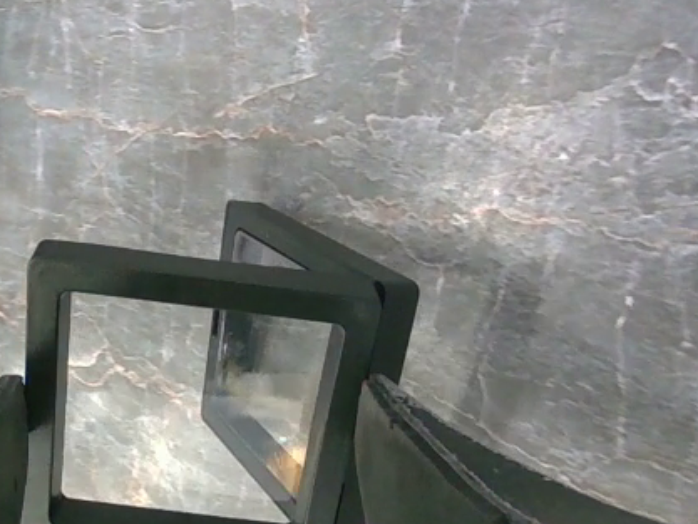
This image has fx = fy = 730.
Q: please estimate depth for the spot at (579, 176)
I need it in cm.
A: Approx. 17cm.
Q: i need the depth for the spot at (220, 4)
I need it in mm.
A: Approx. 214mm.
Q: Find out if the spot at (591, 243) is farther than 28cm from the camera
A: No.
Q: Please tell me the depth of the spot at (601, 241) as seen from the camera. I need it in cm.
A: Approx. 17cm.
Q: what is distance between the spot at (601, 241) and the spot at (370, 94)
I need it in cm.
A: Approx. 7cm.
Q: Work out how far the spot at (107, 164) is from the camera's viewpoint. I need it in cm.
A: Approx. 24cm.
